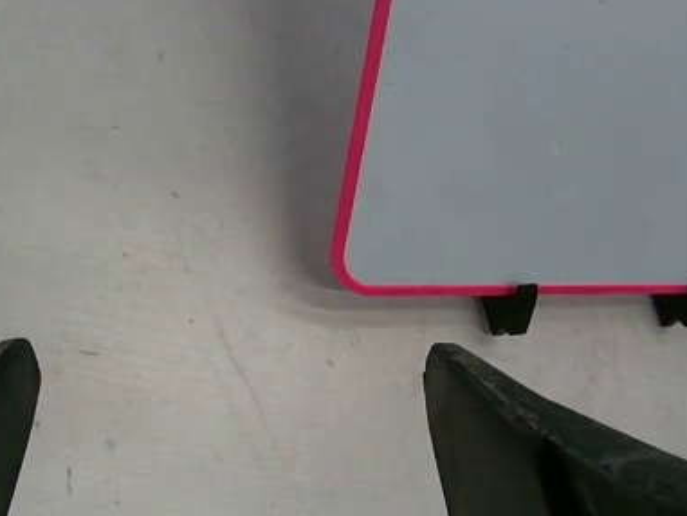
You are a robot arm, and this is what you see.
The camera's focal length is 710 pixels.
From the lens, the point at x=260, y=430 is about 357 mm away.
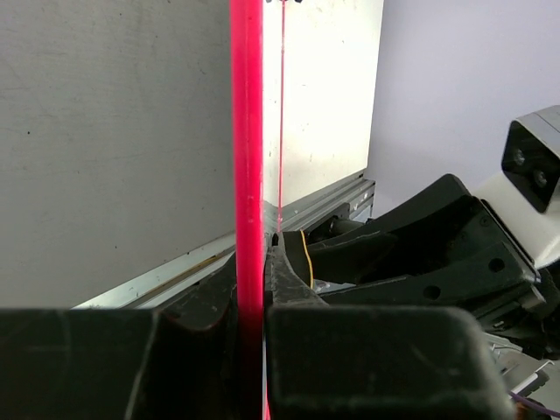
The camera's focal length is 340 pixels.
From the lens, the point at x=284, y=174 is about 447 mm away.
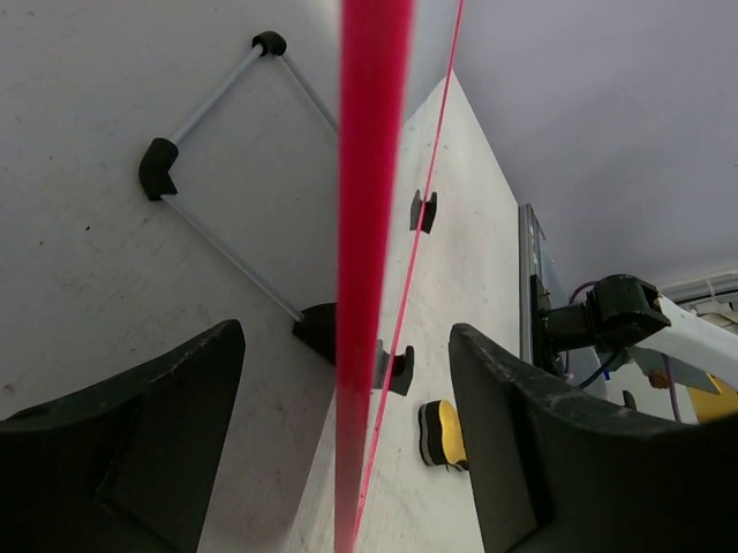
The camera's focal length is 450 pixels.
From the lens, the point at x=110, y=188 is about 161 mm away.
